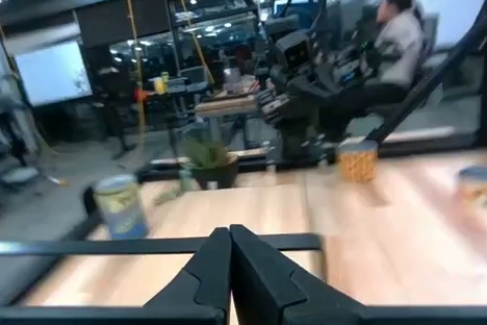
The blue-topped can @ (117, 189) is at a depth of fifty-three centimetres.
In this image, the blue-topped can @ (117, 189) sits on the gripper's left.
